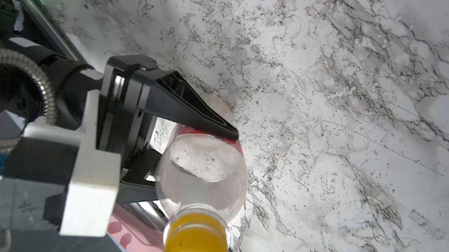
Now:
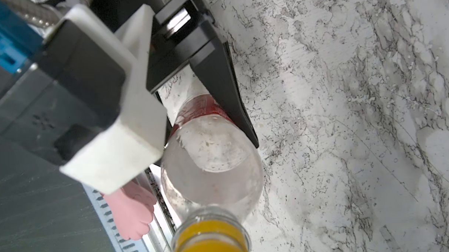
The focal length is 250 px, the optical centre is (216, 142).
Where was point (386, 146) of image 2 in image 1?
[385, 129]
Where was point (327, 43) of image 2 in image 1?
[288, 54]
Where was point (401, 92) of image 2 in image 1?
[383, 72]
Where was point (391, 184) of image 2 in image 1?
[405, 165]
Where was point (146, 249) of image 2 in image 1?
out of view
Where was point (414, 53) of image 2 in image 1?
[384, 30]
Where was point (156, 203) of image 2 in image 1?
hidden
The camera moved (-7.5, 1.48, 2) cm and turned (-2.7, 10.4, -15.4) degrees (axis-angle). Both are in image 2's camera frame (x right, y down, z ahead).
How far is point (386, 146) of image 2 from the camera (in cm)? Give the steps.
Match in image 1: (385, 129)
Lens distortion: small
Corrected for the turn = (385, 129) rotated by (2.7, -10.4, 15.4) degrees = (325, 154)
Disparity in x = 325 - 386 = -61 px
Pixels from centre = 325 - 216 = 109 px
Depth = (focal length * move right - pixels from centre * move ahead) / disparity = (250 * (-7.5) - 109 * 2) / (-61) = (-1875 - 218) / (-61) = -2093 / (-61) = 34.3 cm
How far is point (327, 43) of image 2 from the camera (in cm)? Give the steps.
Match in image 1: (288, 54)
Lens distortion: small, but non-square pixels can throw off triangulation
Depth by eye ≈ 30.5 cm
